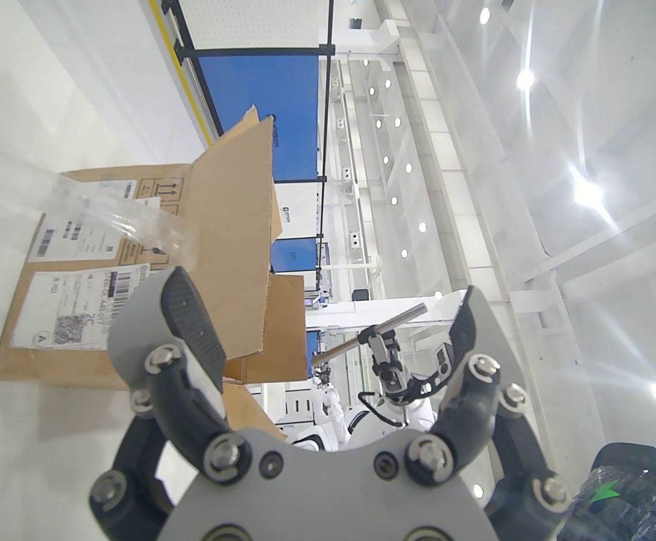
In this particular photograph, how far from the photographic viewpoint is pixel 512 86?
13.513 ft

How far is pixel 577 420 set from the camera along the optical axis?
3649mm

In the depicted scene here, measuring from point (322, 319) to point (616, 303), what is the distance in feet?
15.225

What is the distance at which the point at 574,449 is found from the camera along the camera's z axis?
367.3 centimetres

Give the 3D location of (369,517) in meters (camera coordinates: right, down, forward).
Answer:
(0.008, 0.047, 0.049)

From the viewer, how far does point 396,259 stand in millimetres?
6903

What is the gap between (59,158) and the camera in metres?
0.311

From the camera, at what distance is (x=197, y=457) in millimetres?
62

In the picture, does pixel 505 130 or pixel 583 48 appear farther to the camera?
pixel 505 130

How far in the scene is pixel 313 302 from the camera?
632.6cm

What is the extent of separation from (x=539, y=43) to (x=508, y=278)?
3555 millimetres

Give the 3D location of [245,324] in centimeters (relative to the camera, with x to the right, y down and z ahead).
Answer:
(-5.9, 3.9, 19.7)

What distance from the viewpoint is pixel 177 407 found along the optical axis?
0.068 meters

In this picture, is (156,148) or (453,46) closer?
(156,148)

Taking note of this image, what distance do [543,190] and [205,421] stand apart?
202.71 inches

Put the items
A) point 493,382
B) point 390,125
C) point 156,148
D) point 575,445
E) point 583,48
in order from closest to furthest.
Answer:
point 493,382 < point 156,148 < point 583,48 < point 575,445 < point 390,125

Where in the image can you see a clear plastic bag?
(112, 211)

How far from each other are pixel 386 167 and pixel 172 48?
20.193 ft

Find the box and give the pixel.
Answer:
(127, 290)
